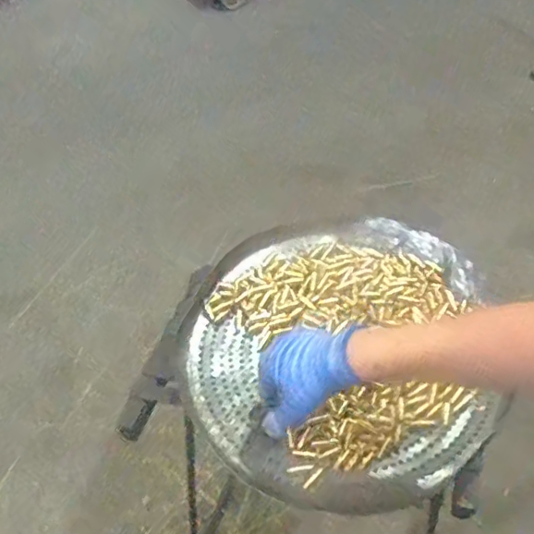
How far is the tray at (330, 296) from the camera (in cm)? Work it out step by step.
Opposite edges: (181, 395), (512, 395)
Physical size ~ 39.8 cm
Size in pixels = 512 - 181 = 331 px
Focal length ~ 560 px
Distance = focal length * physical size / size in pixels = 560 * 39.8 / 331 = 67.3 cm
